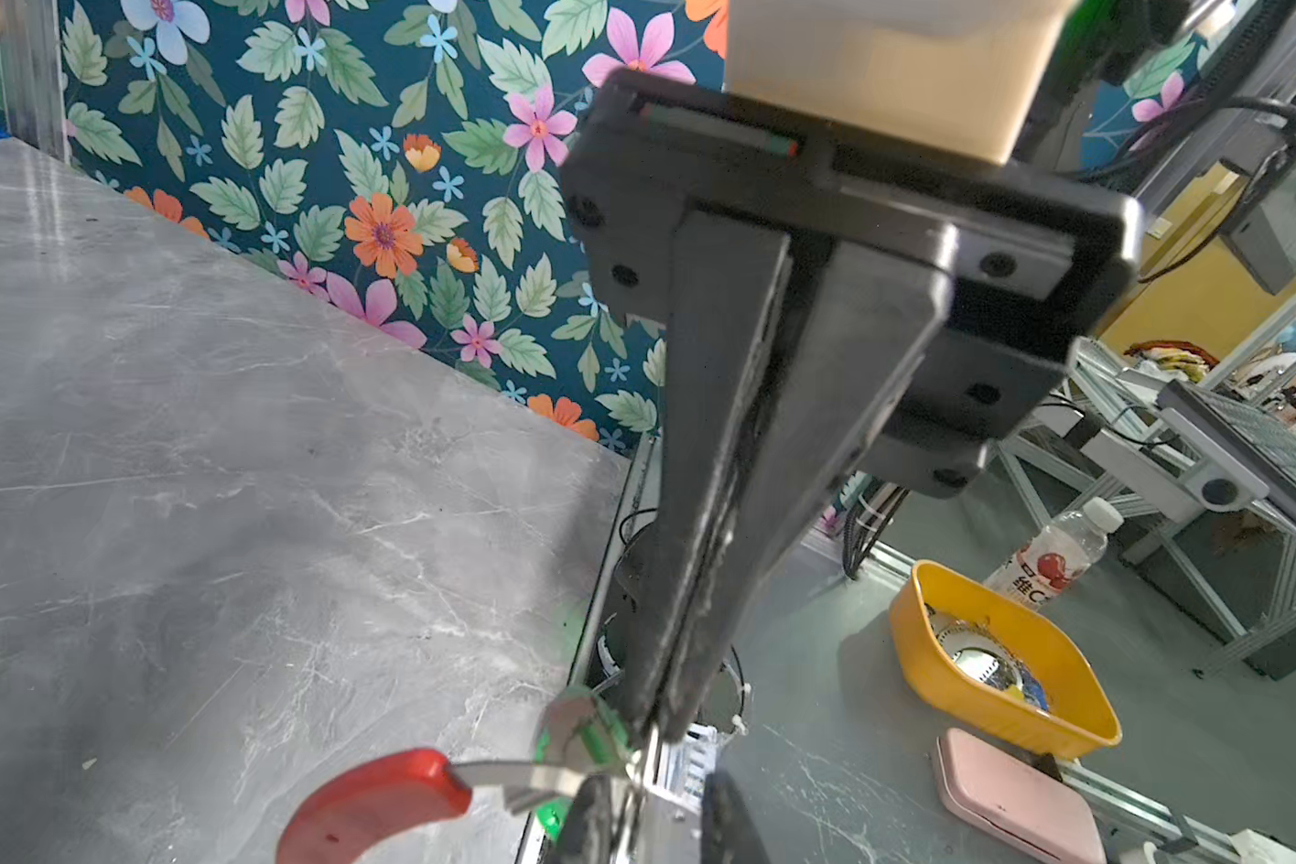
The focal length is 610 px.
(1) If the pink case at pixel 999,793 were knocked straight sideways toward the farther of the photo's left and right edges, which edge would it head for, right or left?
[1] right [2] left
Solution: 2
(2) Turning the camera which way, left or right, would fail to move the pink case at pixel 999,793 toward the centre of the frame?
[1] right [2] left
Solution: 2
